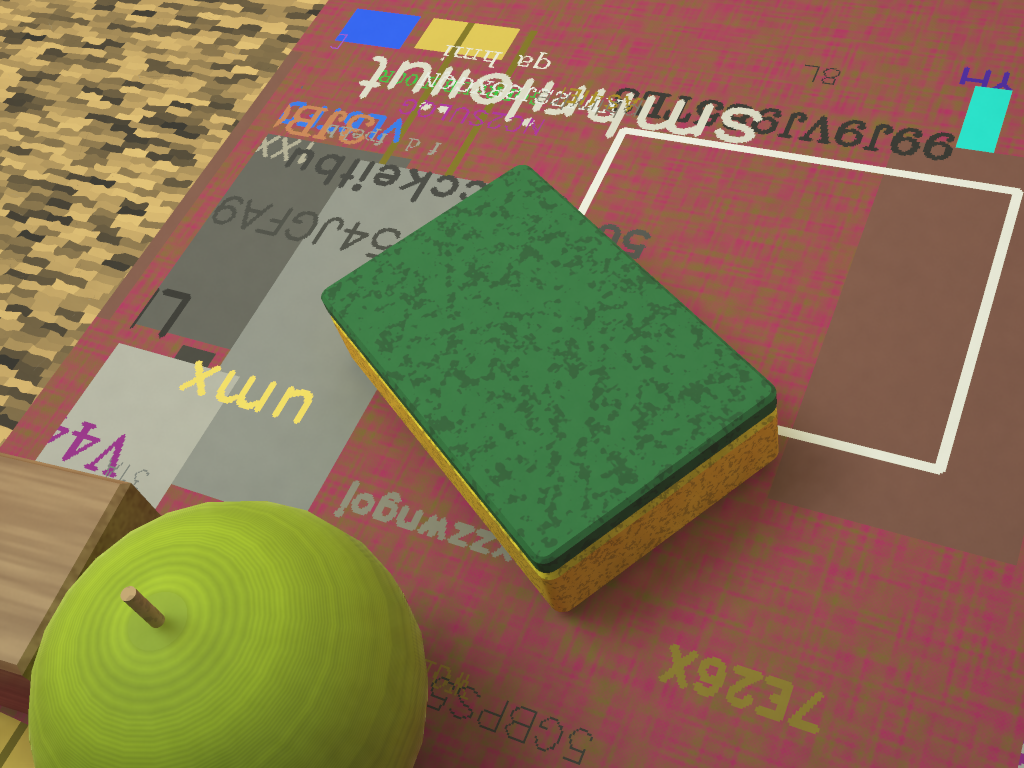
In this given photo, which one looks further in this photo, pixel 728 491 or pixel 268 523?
pixel 728 491

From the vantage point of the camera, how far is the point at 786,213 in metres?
0.29

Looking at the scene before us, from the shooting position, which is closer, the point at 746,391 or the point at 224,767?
the point at 224,767

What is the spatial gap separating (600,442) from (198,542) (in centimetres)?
8.2

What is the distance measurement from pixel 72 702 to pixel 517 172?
158 mm

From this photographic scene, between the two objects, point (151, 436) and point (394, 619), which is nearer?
point (394, 619)

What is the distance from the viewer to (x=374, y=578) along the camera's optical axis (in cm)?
20.7

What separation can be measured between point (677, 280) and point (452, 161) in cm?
7.9

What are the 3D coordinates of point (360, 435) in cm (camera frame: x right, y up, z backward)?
(-3.6, -1.2, -28.2)

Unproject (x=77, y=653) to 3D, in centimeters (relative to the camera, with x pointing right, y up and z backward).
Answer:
(-7.0, -4.3, -19.0)

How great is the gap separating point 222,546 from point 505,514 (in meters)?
0.06

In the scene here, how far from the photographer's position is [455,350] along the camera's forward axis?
0.26 meters

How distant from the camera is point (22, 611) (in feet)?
0.73

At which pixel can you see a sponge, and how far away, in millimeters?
(554,382), 248 millimeters

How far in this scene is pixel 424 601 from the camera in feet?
0.83

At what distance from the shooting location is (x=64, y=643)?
0.19 metres

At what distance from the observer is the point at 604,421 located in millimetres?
240

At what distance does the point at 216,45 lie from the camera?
1931 mm
